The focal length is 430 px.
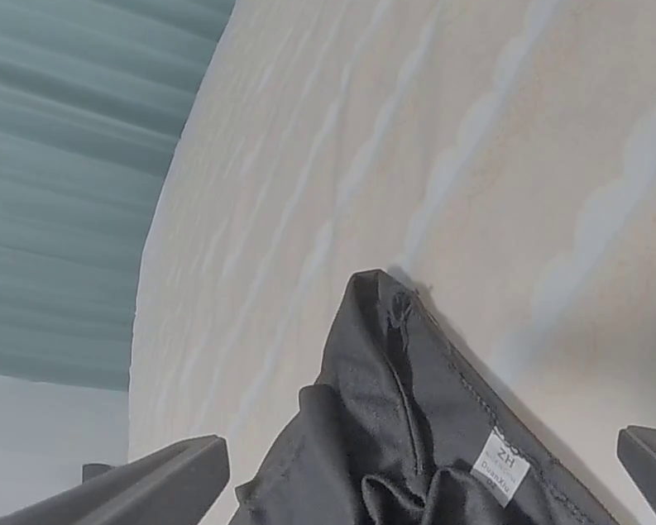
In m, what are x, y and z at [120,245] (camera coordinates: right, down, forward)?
(-0.942, -0.063, 1.890)

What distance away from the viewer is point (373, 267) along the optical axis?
0.223m

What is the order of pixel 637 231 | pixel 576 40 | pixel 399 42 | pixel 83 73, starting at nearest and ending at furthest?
pixel 637 231 → pixel 576 40 → pixel 399 42 → pixel 83 73

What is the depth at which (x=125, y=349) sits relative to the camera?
7.571 ft

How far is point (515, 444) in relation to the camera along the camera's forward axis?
0.423 ft

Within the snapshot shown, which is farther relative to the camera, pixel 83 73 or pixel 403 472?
pixel 83 73

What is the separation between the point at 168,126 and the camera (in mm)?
1587

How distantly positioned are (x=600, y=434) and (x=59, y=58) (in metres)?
1.767

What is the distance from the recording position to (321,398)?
0.204 m

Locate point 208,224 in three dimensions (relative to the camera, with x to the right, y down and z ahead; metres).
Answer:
(-0.167, -0.051, 0.599)

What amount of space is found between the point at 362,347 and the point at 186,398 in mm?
425

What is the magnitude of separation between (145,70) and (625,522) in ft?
5.602

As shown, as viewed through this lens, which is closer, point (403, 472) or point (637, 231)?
point (637, 231)

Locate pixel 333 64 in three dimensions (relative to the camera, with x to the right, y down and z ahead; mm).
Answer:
(1, -158, 323)

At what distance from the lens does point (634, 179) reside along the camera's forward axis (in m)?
0.107

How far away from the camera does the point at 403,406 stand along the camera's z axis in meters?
0.171

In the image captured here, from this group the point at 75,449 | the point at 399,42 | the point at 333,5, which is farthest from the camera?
the point at 75,449

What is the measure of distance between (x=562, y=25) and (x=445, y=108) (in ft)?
0.226

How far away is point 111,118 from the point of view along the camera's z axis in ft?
4.966

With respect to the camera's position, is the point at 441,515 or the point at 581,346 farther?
the point at 441,515

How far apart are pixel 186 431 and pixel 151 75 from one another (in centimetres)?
135.4

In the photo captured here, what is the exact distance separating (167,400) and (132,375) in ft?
2.014

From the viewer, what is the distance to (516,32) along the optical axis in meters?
0.159
